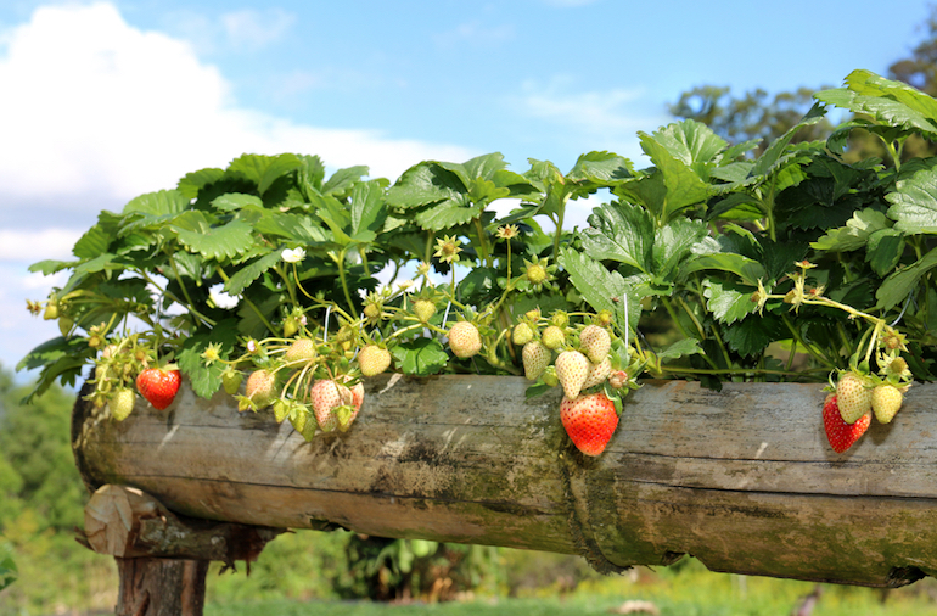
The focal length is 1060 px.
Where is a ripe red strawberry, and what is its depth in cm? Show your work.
Pixel: (589, 421)
Edges: (579, 396), (600, 452)
Apparent size = √((600 - 579)² + (452 - 396)²) = 60 px
Physical size ≈ 4.0 cm
Depth = focal length · physical size / apparent size = 1060 · 4.0 / 60 = 70.7 cm
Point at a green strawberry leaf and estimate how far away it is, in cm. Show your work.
Pixel: (602, 287)
Edges: (561, 252), (638, 319)
Apparent size = √((638 - 561)² + (319 - 252)²) = 102 px
Physical size ≈ 6.9 cm
Depth = focal length · physical size / apparent size = 1060 · 6.9 / 102 = 71.7 cm
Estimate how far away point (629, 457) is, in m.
0.747
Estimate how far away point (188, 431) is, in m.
0.924
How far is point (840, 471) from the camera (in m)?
0.698
